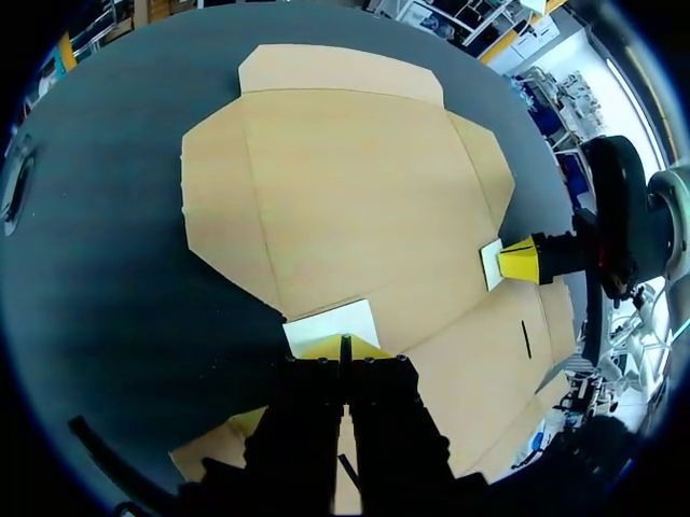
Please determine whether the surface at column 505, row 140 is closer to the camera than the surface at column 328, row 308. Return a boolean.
false
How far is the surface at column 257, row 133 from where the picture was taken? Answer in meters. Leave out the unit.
0.108
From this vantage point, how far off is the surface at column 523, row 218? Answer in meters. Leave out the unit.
0.197
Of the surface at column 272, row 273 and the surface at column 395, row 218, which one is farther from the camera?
surface at column 395, row 218
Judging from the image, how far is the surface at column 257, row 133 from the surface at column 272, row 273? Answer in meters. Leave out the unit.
0.079
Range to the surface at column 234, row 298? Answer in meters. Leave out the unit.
0.094
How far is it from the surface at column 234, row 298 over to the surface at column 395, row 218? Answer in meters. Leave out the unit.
0.096
